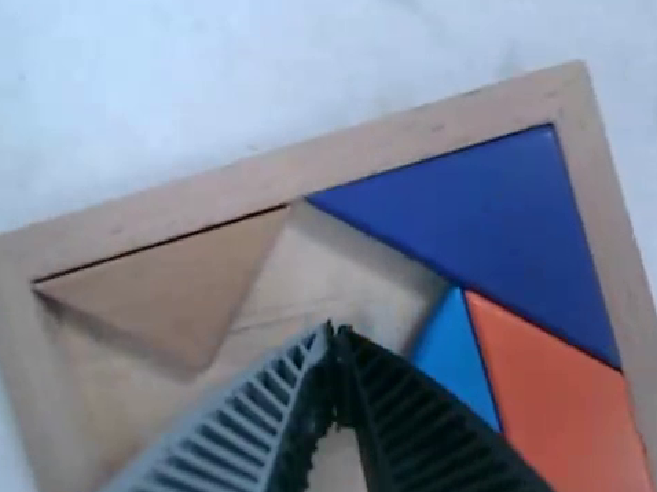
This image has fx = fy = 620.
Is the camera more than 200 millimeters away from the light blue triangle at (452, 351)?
no
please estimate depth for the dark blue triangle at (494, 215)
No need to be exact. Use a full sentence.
From the lens, the dark blue triangle at (494, 215) is about 114 millimeters away.
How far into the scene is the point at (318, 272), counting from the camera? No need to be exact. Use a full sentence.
The point at (318, 272) lies at roughly 122 millimeters from the camera.
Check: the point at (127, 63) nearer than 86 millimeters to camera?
no
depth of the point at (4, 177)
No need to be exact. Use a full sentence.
The estimated depth of the point at (4, 177) from the camera is 125 millimeters.
